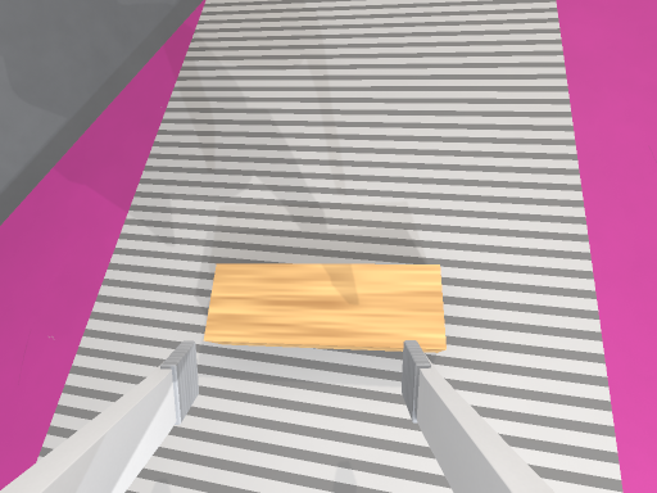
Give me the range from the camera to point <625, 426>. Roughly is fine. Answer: about 7 inches
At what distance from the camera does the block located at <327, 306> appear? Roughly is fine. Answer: about 8 inches
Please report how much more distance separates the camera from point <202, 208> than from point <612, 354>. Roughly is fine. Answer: about 3 inches
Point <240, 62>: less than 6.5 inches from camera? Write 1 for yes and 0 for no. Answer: 0
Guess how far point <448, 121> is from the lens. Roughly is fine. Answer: about 11 inches
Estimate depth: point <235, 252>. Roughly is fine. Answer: about 10 inches
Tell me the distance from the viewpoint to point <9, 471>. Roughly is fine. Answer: about 9 inches
